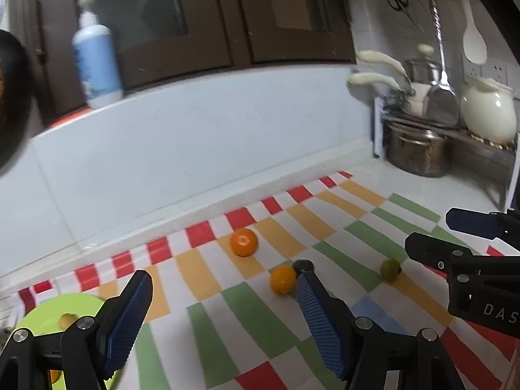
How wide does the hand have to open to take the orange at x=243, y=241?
39 mm
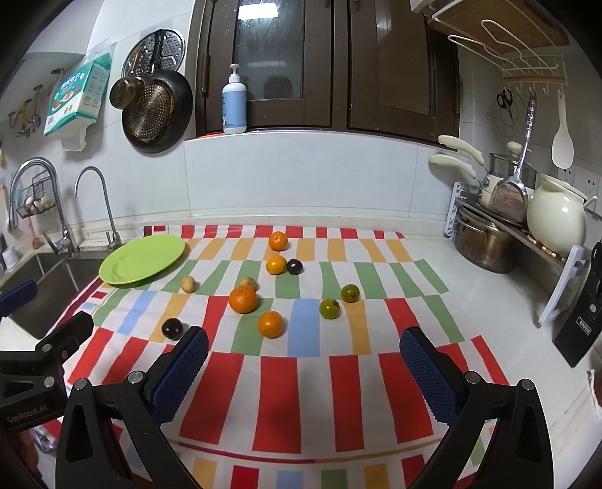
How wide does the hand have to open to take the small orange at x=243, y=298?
41 mm
